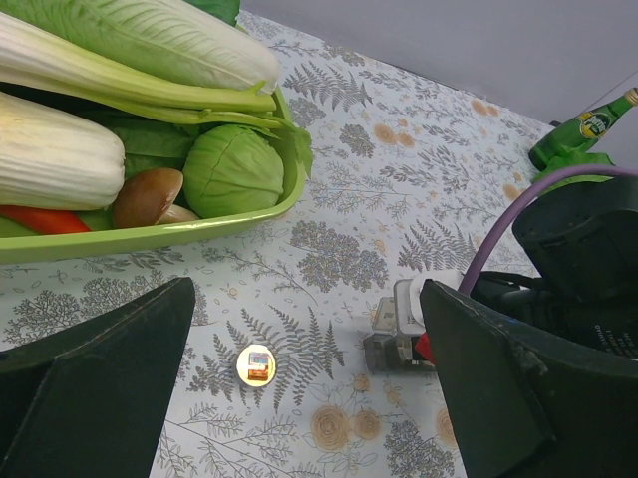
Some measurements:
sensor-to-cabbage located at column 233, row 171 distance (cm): 34
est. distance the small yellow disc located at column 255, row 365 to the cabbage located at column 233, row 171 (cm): 17
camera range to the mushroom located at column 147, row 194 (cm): 32
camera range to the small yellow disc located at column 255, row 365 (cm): 35
